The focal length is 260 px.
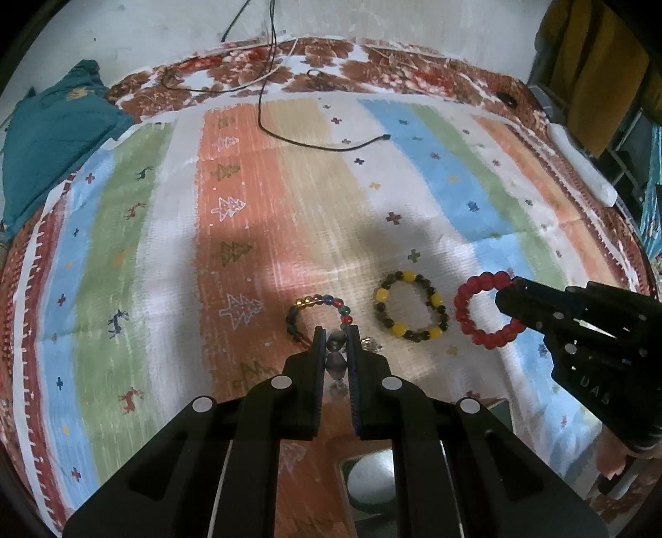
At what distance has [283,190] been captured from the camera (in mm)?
301

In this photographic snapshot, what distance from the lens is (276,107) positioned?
397 millimetres

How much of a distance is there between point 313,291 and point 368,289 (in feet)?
0.183

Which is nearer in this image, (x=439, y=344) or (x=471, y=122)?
(x=439, y=344)

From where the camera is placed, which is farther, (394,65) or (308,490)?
(394,65)

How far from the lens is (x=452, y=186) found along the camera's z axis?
351 millimetres

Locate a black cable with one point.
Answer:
(315,146)

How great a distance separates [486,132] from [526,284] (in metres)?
0.590

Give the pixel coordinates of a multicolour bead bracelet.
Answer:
[319,315]

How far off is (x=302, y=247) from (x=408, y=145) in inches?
10.98

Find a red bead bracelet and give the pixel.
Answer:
(484, 311)

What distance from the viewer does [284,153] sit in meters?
0.333

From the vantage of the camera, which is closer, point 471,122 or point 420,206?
point 420,206

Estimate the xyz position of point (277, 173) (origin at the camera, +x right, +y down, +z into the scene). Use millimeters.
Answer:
(-77, -132, 313)

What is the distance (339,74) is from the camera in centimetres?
50.3

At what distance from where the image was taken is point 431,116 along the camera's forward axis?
0.473 meters

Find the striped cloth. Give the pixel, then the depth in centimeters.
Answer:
[290, 186], 30.5 centimeters

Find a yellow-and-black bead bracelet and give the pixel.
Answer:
(412,306)

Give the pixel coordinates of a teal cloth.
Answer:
[54, 137]

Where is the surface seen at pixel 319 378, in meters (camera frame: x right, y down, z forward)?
(-0.006, 0.036, 0.081)

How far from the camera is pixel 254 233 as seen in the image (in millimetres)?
266

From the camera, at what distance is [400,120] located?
17.02 inches

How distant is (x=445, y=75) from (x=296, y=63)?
1.598 feet
